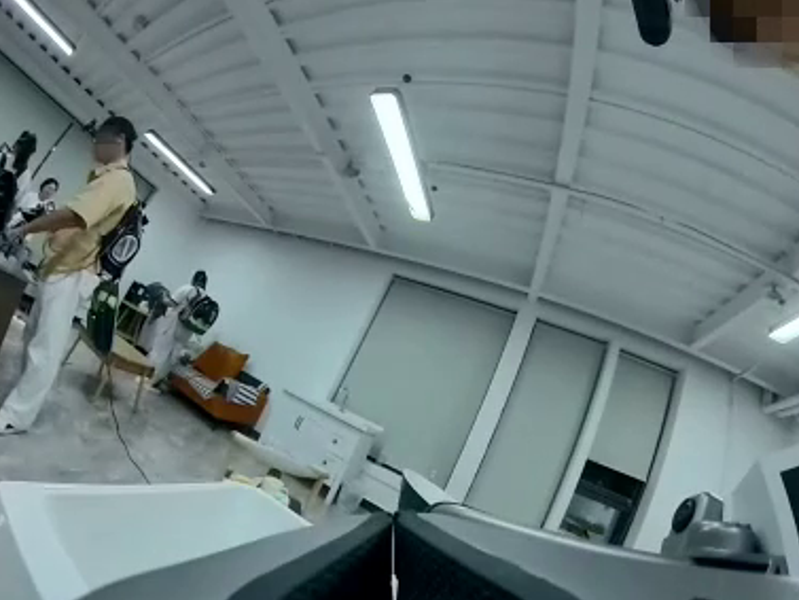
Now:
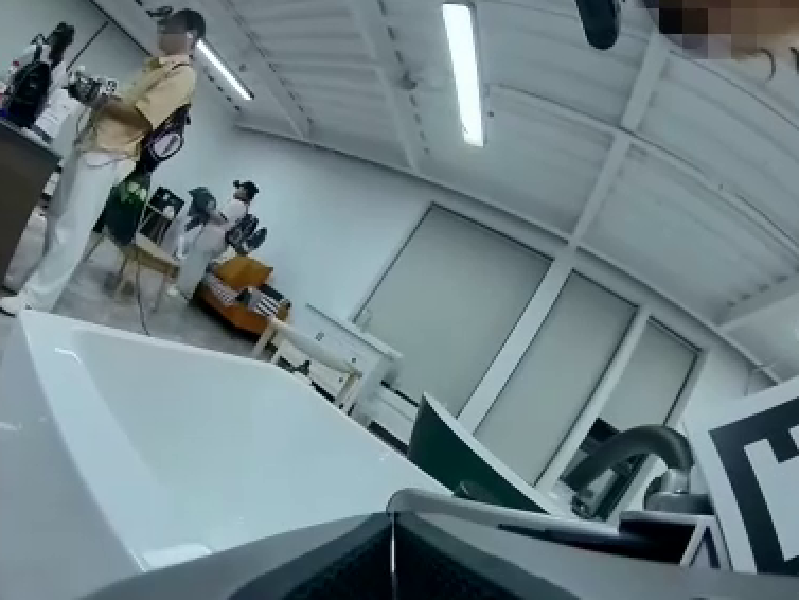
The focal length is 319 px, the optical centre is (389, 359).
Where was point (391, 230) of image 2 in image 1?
[358, 306]
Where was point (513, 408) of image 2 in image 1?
[502, 465]
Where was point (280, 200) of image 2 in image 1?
[251, 286]
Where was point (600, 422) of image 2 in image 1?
[591, 464]
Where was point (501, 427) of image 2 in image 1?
[492, 487]
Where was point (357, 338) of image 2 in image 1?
[336, 419]
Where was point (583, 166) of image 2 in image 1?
[529, 222]
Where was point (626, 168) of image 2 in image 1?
[569, 218]
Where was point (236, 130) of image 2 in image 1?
[204, 221]
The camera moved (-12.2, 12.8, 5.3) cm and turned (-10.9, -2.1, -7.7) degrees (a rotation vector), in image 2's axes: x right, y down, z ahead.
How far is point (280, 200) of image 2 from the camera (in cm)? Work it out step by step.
In image 1: (251, 286)
Lens distortion: too large to triangulate
Estimated depth ≈ 407.6 cm
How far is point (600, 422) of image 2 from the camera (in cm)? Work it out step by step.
In image 1: (591, 464)
Lens distortion: too large to triangulate
Estimated depth ≈ 281.4 cm
